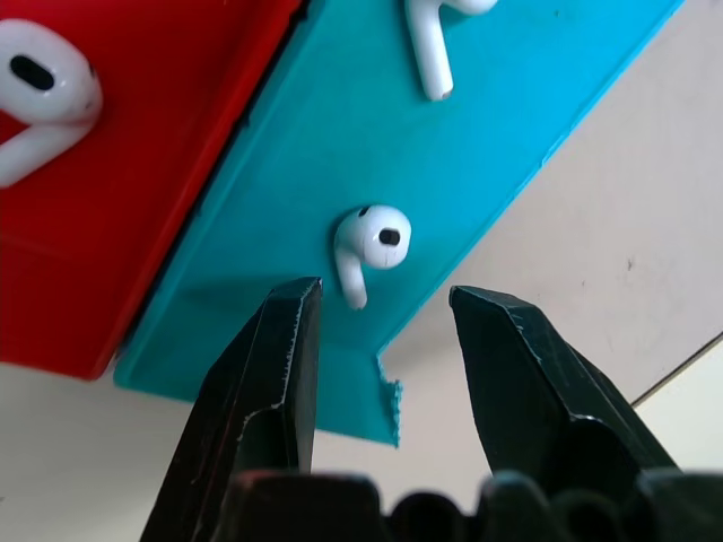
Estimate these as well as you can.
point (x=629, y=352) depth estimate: 7 in.
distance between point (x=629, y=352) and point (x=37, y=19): 8 in.
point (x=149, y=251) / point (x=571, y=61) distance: 4 in.
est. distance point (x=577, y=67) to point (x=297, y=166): 3 in.
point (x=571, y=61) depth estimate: 4 in.
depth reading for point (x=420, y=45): 3 in.
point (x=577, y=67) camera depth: 4 in.
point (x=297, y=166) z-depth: 4 in.
